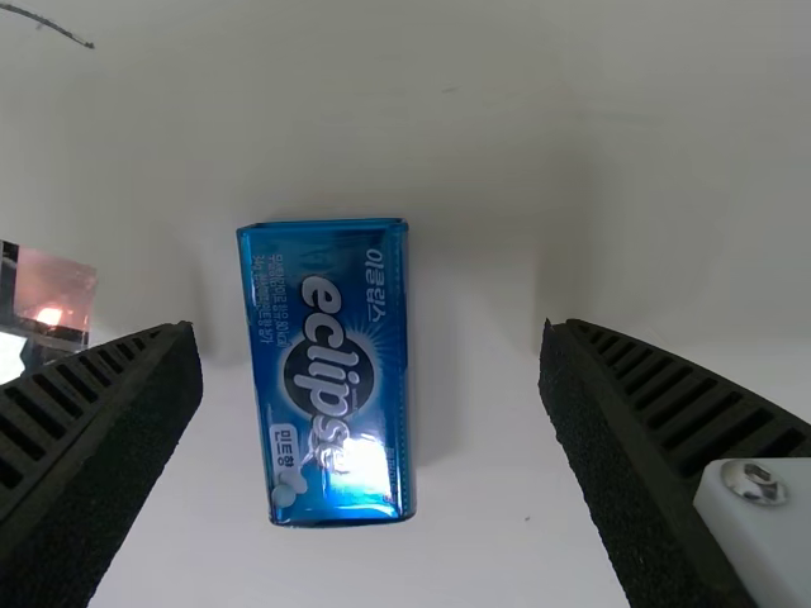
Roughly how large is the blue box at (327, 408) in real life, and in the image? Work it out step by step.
Real size ≈ 7.6 cm
Edges: (322, 220), (331, 524)
Apparent size = sqrt((331 - 322)^2 + (524 - 220)^2) = 304 px
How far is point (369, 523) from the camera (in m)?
0.128
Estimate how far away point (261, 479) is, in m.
0.149
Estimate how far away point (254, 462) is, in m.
0.148
